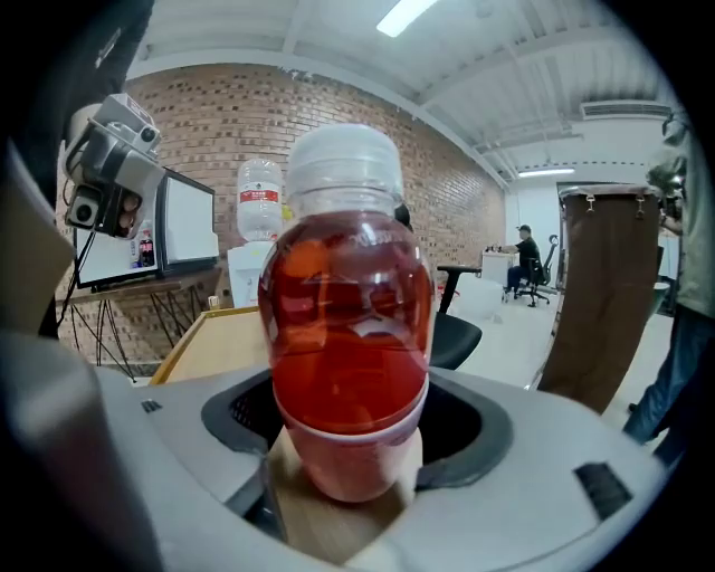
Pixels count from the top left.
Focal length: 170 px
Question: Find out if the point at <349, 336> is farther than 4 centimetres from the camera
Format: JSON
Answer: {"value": true}

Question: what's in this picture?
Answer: A fisheye view of a clear-capped bottle of red liquid between grey gripper jaws, in a brick-walled room with a water dispenser, screens and a few people.

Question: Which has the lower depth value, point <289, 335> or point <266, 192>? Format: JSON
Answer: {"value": "point <289, 335>"}

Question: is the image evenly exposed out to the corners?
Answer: No, the corners are black.

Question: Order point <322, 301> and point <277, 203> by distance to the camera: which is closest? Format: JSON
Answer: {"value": "point <322, 301>"}

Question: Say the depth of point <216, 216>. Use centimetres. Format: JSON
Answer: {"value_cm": 87.6}

